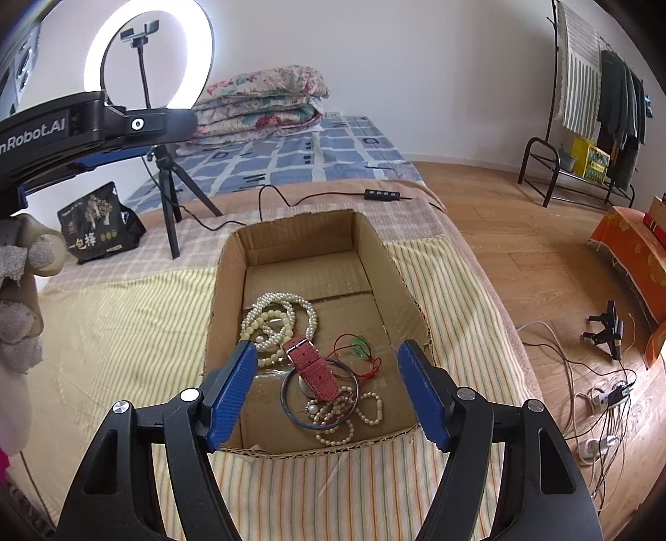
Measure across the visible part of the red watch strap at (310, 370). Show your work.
Real size ≈ 2.1 cm
Endpoints: (301, 377), (326, 360)
Apparent size = √((326 − 301)² + (377 − 360)²) = 30 px
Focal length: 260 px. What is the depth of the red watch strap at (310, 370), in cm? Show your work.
Distance from the camera = focal length × real size / apparent size = 260 × 2.1 / 30 = 18.2 cm
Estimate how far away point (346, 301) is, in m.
0.287
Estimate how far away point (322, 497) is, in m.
0.148
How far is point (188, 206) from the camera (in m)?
0.517
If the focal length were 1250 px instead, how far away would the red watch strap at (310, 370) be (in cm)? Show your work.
Distance from the camera = focal length × real size / apparent size = 1250 × 2.1 / 30 = 87.5 cm
